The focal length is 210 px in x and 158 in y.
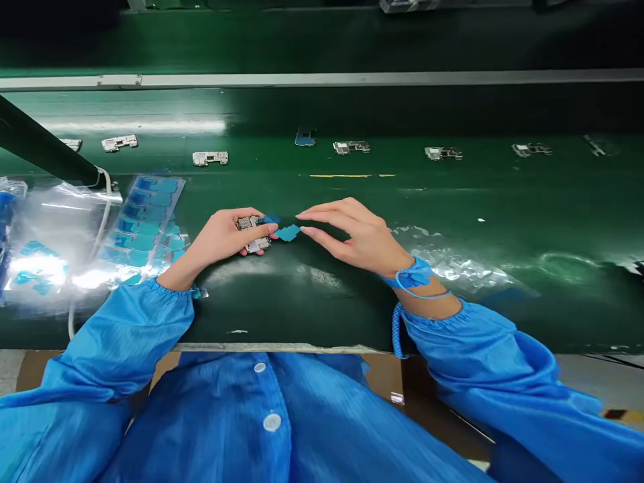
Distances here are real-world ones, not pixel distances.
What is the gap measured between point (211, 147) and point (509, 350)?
579mm

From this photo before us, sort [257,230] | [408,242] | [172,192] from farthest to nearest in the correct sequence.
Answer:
[408,242]
[172,192]
[257,230]

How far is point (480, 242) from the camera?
0.488 metres

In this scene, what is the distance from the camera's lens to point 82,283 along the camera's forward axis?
21.4 centimetres

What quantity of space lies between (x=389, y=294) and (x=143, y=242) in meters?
0.408

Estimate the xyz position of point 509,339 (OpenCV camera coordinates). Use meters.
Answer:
(0.202, 0.152, 0.347)

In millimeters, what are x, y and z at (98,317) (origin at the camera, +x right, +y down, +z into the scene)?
(-240, 117, 162)

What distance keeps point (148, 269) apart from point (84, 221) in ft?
0.535

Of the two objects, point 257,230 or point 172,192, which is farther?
point 172,192

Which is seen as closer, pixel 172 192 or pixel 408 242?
pixel 172 192

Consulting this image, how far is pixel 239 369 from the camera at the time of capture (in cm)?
30.4

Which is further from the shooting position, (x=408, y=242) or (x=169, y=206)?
(x=408, y=242)

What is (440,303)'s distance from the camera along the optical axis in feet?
1.075

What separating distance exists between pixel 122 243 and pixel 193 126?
1.120 ft

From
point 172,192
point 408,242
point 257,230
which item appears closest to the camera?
point 257,230

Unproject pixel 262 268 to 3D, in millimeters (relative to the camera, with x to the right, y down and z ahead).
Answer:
(-90, 57, 326)

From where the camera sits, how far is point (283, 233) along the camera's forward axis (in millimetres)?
316

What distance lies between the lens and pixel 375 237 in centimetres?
29.3

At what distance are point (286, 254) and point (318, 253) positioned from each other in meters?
0.051

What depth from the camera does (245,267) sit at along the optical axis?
32.0 cm

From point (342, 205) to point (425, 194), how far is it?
0.784 ft

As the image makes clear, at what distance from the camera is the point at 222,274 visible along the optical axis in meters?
0.307

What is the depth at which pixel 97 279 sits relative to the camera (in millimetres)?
222
